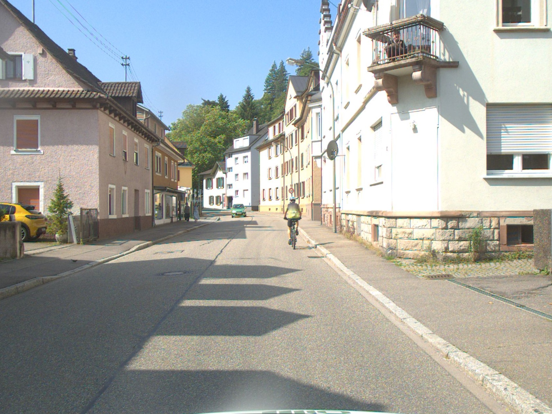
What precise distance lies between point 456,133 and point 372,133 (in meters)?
4.26

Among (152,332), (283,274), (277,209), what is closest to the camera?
(152,332)

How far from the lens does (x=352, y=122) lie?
2269 cm

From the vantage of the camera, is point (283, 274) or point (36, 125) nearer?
point (283, 274)

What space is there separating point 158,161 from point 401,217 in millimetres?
26242

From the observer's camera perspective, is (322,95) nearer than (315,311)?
No

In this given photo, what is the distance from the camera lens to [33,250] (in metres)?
18.2

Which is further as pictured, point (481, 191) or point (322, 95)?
point (322, 95)

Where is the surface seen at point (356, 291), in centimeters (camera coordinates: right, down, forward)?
(145, 144, 1007)

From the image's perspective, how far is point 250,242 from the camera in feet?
73.6

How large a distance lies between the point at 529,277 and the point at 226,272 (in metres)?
6.32

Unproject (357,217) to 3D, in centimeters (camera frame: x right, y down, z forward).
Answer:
(311, 39, 2133)

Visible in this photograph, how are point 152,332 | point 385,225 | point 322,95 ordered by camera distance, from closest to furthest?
point 152,332
point 385,225
point 322,95

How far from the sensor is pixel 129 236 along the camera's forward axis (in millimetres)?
26250

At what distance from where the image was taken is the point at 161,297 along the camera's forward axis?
30.5 ft

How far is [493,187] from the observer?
1391 centimetres

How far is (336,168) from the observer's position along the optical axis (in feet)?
93.5

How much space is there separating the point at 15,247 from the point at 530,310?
1335 centimetres

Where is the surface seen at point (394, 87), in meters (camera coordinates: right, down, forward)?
(3.11, -2.98, 14.58)

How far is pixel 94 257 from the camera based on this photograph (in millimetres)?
17327

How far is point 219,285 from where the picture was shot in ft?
34.6

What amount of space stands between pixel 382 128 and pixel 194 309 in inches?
402

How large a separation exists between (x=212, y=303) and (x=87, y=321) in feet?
6.21
